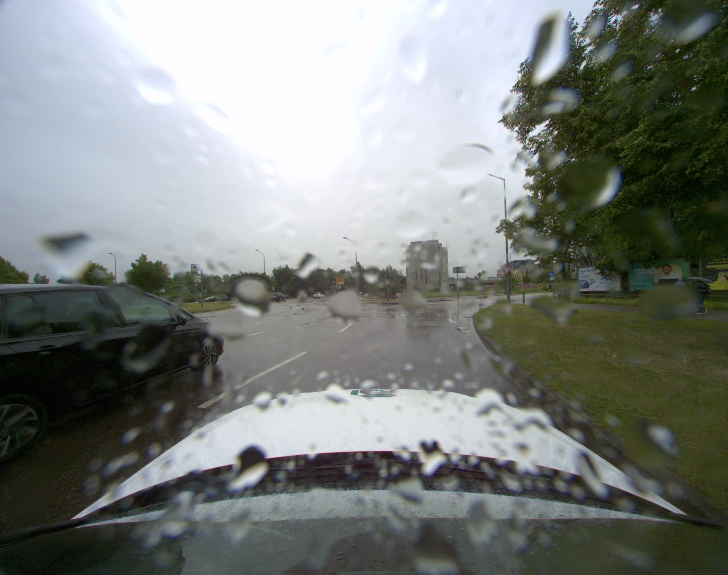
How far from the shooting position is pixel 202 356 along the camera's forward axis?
4.80 meters

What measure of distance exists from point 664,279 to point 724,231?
23.4 meters

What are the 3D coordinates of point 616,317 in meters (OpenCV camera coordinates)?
(11.09, 1.39, 12.24)

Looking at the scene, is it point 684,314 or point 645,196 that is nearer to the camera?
point 645,196

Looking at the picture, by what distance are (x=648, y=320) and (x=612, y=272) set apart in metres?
19.5

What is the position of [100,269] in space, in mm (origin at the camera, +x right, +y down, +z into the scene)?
(-58679, -3613, 59540)

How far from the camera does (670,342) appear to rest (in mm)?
6980

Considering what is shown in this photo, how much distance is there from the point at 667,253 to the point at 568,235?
5.03 m

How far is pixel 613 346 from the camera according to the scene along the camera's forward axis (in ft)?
21.2

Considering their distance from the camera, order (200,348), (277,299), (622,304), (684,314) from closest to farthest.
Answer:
(200,348), (684,314), (622,304), (277,299)

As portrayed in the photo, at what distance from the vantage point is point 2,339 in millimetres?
2361

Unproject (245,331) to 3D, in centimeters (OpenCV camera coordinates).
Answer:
(-425, 155, 933)

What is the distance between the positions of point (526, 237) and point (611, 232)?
5.19m

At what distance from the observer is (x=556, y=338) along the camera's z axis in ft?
23.8

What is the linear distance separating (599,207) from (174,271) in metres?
22.3

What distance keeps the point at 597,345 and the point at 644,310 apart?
12665 millimetres

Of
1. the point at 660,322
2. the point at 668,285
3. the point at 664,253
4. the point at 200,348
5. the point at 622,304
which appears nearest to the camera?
the point at 200,348

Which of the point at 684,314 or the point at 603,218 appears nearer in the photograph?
the point at 603,218

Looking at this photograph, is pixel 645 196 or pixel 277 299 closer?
pixel 645 196

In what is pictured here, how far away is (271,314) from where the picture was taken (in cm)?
1627

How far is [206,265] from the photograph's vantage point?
64.2 feet

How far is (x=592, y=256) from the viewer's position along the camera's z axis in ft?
28.2

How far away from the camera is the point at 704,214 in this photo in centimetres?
837
